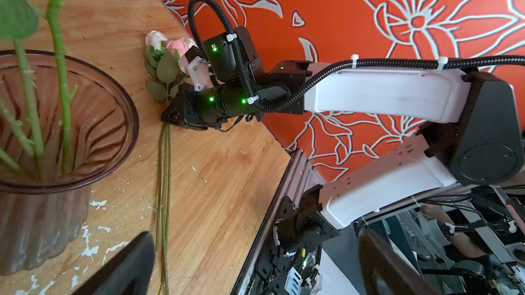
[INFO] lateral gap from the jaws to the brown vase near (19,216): 0.177 metres left
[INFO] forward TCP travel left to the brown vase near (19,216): 0.057 metres
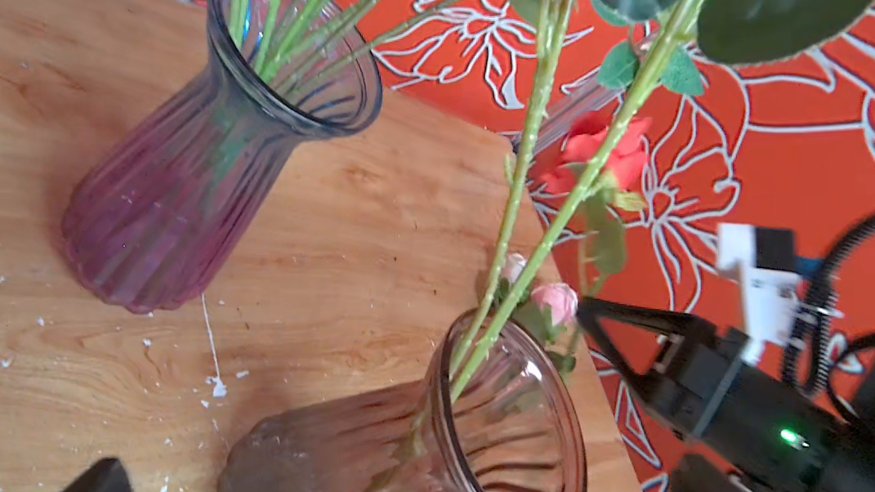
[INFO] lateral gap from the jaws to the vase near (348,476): 0.022 metres left
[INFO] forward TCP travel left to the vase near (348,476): 0.122 metres
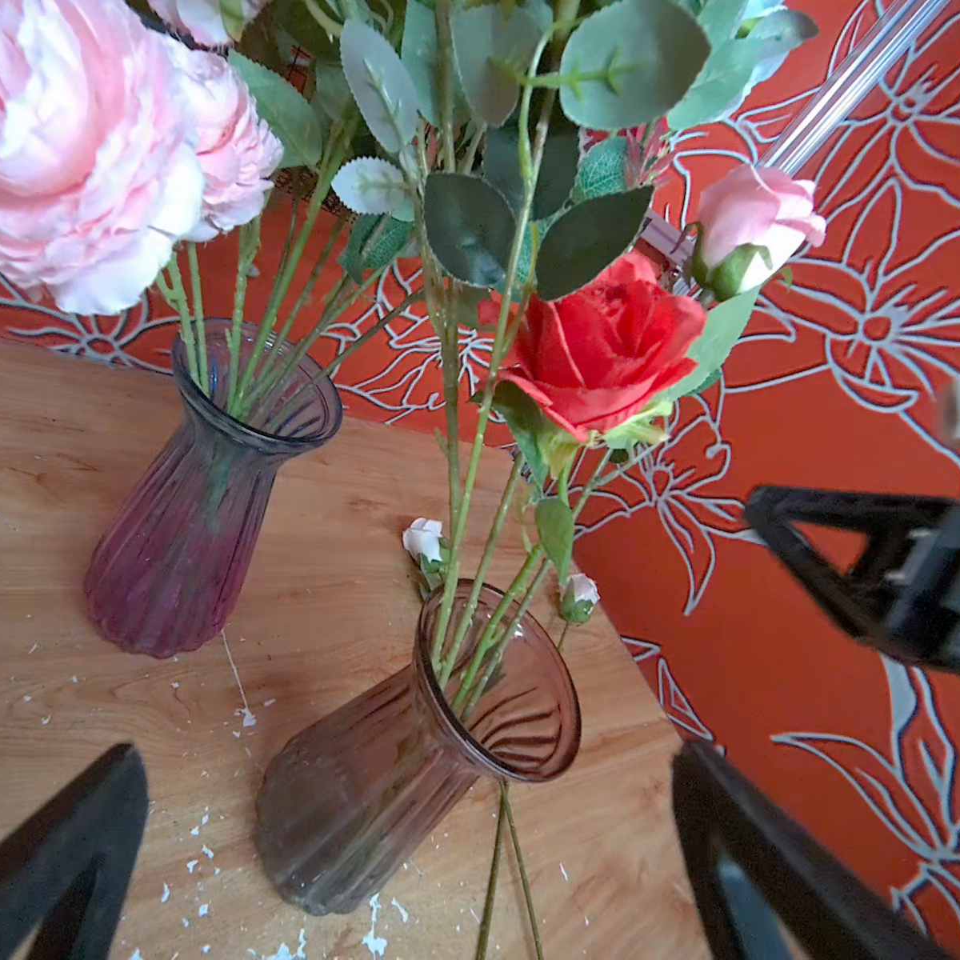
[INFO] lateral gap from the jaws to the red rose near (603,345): 0.064 metres right
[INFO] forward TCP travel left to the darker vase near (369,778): 0.124 metres
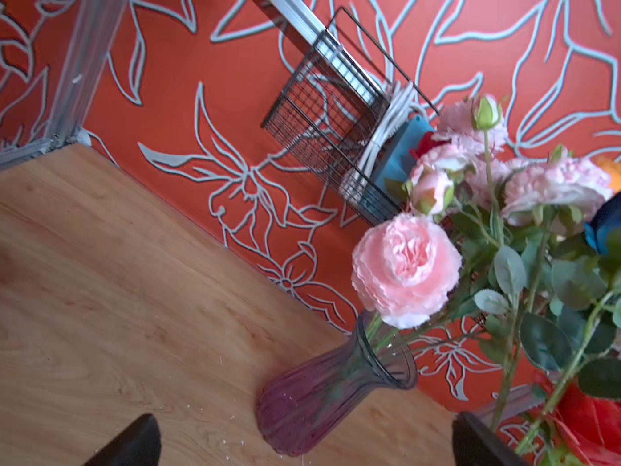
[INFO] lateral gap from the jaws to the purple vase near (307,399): 0.008 metres right
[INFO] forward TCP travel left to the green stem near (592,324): 0.107 metres
